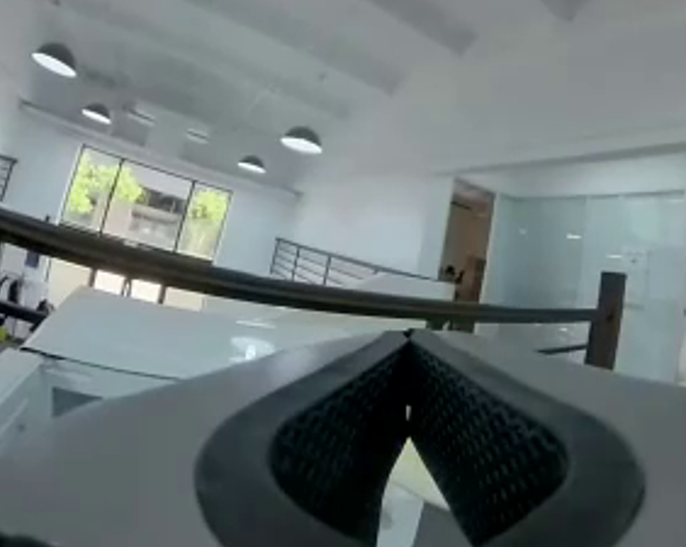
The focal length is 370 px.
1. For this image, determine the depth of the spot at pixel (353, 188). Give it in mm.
Estimated at 6031 millimeters.
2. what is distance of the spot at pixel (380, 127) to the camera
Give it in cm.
I'd say 515.6 centimeters.
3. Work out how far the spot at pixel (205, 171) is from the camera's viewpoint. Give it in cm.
About 697.7 centimeters.
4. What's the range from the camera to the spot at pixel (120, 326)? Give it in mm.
501 millimeters or so.
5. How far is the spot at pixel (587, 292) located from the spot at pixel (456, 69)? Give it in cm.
About 338.9 centimeters.
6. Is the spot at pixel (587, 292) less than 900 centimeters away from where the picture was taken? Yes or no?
yes
